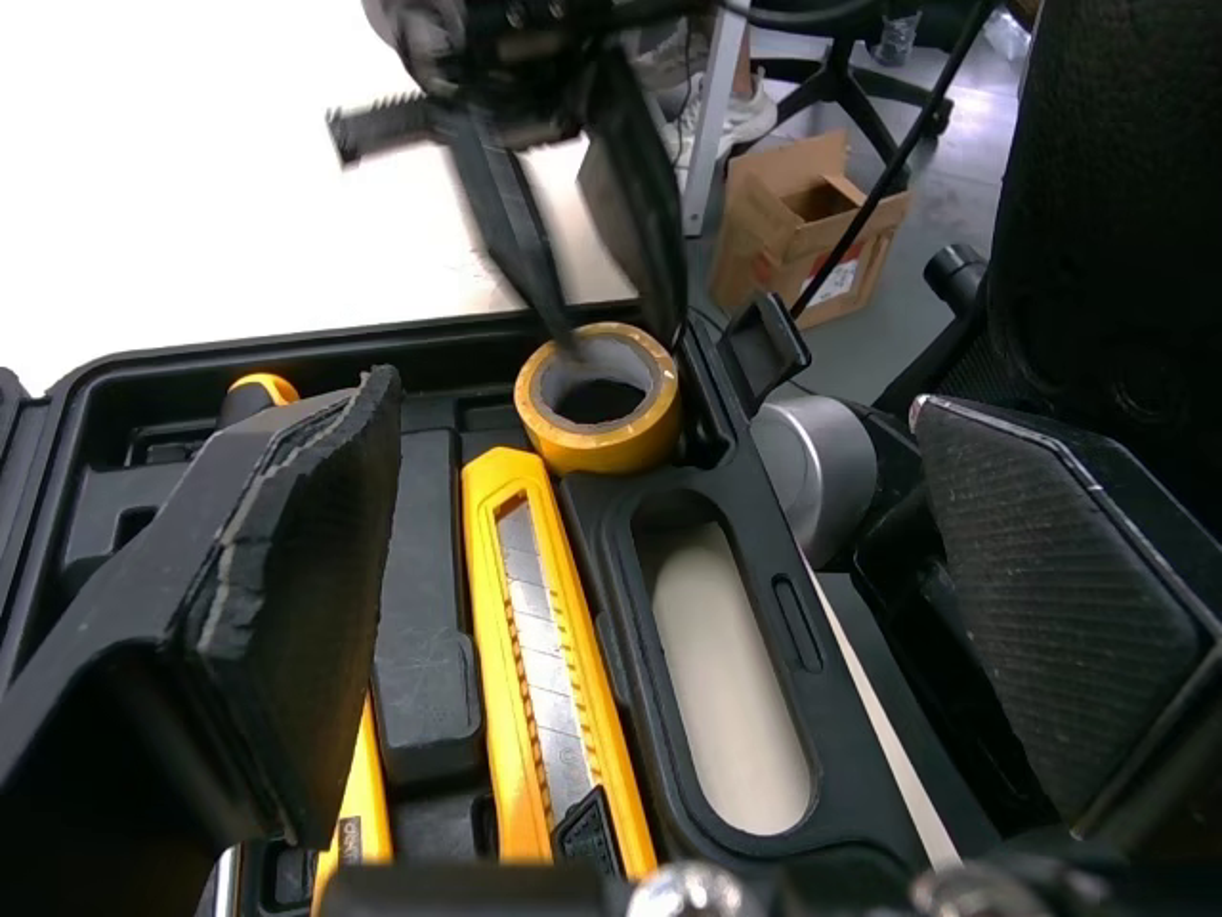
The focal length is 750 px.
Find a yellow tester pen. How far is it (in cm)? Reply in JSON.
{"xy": [566, 793], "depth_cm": 16.9}
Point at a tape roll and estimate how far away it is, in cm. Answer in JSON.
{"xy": [600, 411], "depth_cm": 23.6}
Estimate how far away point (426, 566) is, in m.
0.197
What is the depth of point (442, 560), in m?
0.198
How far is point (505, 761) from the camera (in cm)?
16.7
